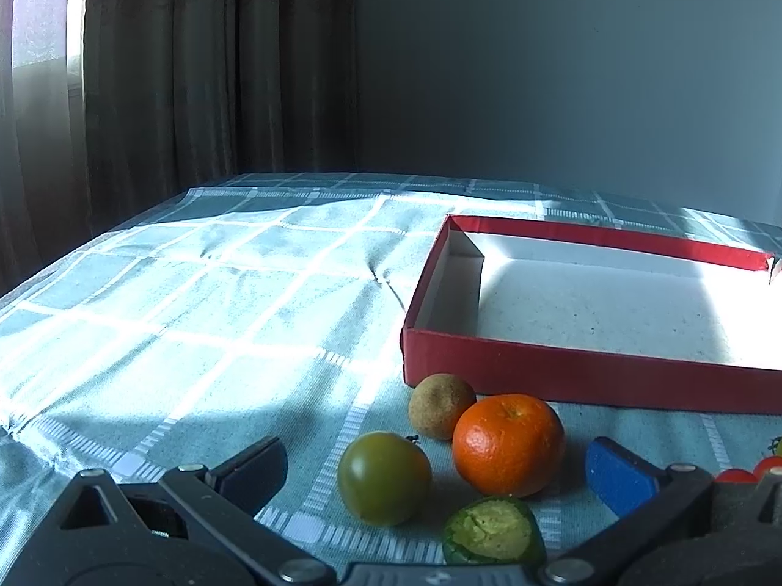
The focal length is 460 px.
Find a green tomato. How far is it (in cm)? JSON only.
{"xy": [383, 472], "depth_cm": 14.7}
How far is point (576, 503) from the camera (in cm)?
16.9
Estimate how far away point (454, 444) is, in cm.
16.9
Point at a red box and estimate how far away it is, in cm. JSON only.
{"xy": [563, 313], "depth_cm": 29.5}
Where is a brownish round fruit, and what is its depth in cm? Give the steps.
Location: (441, 398)
Edges: (419, 433), (457, 376)
Apparent size = √((457 − 419)² + (433 − 376)²) = 69 px
True size ≈ 2.9 cm
Distance from the camera = focal length × true size ÷ apparent size = 460 × 2.9 ÷ 69 = 19.3 cm
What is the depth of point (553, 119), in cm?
106.9
